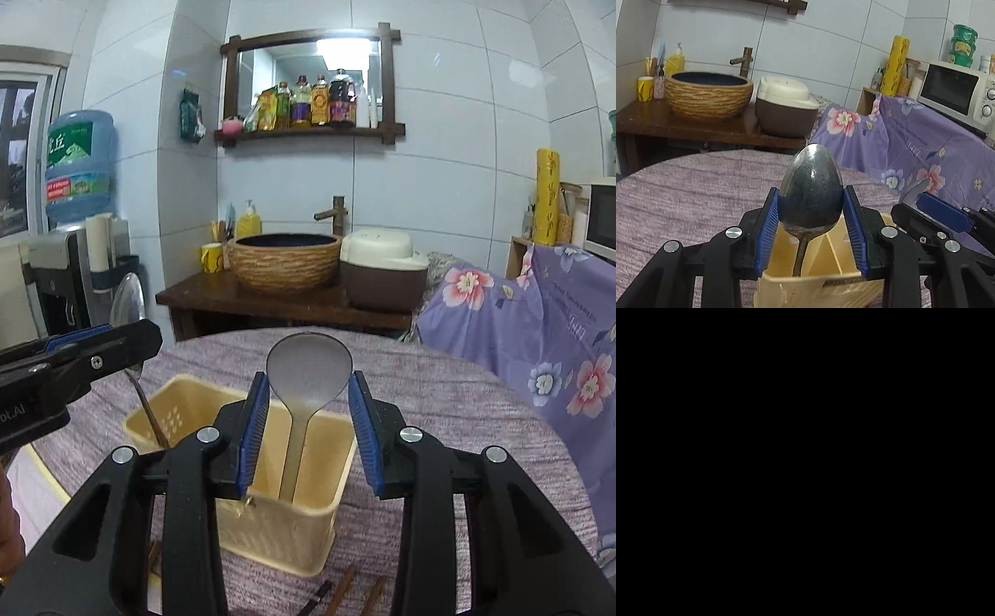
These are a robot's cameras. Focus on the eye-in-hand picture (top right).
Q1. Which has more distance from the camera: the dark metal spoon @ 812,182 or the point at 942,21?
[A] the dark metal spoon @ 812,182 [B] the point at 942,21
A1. B

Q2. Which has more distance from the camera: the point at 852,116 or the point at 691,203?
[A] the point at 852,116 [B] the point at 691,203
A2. A

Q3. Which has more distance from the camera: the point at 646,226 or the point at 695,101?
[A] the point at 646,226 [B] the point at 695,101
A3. B

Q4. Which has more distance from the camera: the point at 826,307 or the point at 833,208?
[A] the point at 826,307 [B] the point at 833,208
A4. A

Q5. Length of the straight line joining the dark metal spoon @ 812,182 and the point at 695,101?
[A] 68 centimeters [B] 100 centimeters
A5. A

